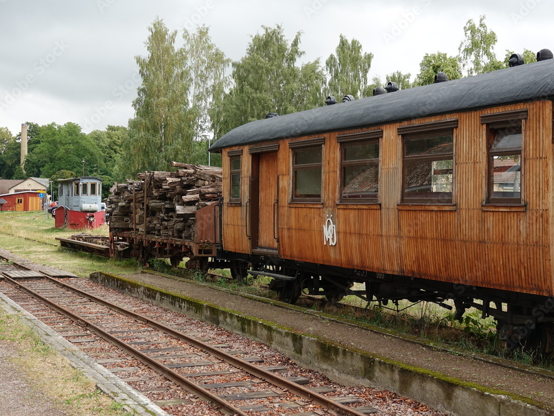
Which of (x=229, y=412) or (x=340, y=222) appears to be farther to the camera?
(x=340, y=222)

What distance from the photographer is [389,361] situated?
22.0 feet

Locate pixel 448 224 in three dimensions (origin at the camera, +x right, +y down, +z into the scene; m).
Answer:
(2.19, 0.21, 7.60)

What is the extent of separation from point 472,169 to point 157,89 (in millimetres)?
35642

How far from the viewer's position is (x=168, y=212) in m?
16.9

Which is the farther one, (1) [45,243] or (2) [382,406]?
(1) [45,243]

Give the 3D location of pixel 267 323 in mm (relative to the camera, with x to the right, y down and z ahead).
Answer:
(-151, 1742, 9015)

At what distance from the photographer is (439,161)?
25.8 ft

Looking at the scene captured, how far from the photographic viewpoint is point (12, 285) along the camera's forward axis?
15.6 meters

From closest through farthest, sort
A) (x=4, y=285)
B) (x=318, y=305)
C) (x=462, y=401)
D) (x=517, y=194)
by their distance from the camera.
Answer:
(x=462, y=401) < (x=517, y=194) < (x=318, y=305) < (x=4, y=285)

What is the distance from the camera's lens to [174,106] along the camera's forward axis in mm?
40482

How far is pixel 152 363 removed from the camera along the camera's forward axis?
794 centimetres

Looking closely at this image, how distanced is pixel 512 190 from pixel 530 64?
1.85m

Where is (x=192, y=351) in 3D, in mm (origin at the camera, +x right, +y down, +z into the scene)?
(-1235, 2104, 8755)

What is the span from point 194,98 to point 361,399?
40183 mm

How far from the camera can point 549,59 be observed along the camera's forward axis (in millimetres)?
7540

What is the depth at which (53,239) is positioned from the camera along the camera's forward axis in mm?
32468

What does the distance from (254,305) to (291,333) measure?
2610mm

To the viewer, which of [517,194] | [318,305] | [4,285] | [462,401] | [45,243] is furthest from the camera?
[45,243]

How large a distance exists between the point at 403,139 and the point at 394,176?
0.54 metres

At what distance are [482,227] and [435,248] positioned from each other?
84 cm

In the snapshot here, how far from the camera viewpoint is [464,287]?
302 inches

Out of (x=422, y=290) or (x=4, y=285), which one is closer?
(x=422, y=290)
